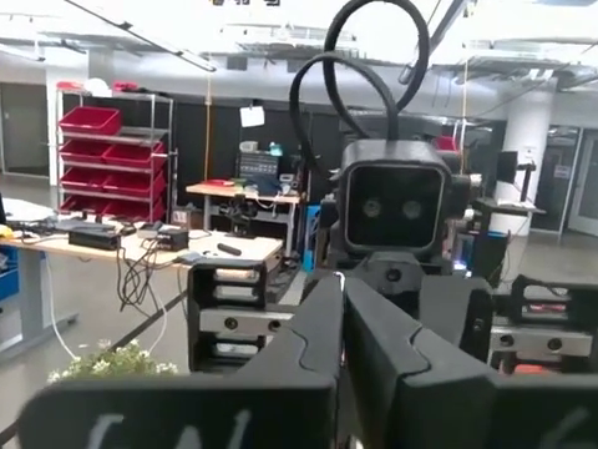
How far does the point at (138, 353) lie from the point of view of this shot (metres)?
0.596 metres
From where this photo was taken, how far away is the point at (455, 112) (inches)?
192.1 inches
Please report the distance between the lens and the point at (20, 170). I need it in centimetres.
521.5 centimetres
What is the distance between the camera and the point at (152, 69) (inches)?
202.0 inches
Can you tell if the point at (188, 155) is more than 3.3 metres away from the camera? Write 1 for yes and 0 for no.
1
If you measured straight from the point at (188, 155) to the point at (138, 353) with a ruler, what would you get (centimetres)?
461.1 centimetres
